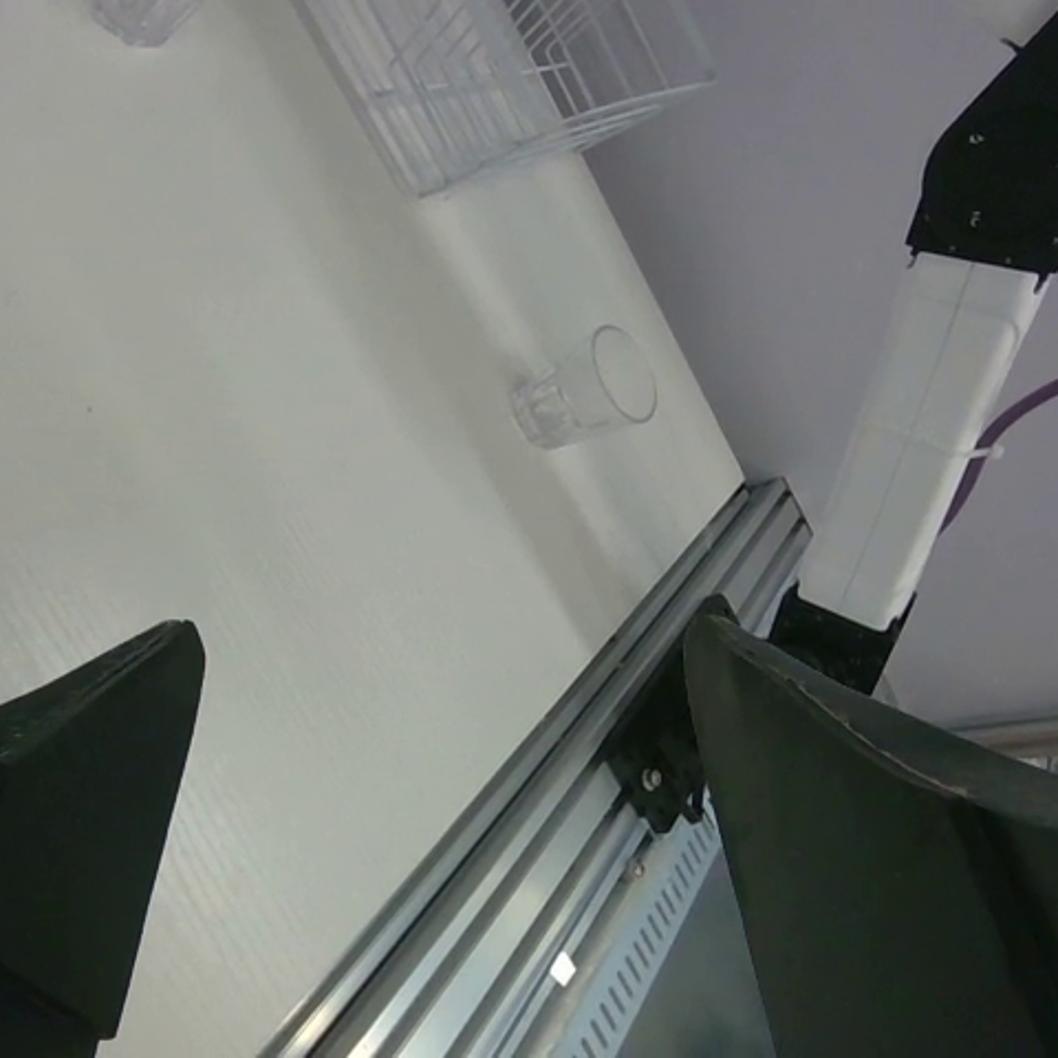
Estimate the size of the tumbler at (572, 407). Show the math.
Actual span ≈ 8.6 cm
Endpoints: (528, 437), (644, 360)
Apparent span = √((644 - 528)² + (437 - 360)²) = 139 px
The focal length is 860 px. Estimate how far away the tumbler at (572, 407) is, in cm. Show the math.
Distance = focal length × actual span / apparent span = 860 × 8.6 / 139 = 53.2 cm
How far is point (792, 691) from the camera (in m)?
0.105
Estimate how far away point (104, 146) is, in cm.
39.7
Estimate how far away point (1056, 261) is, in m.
0.371
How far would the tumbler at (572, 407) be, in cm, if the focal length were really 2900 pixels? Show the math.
Distance = focal length × actual span / apparent span = 2900 × 8.6 / 139 = 179.4 cm
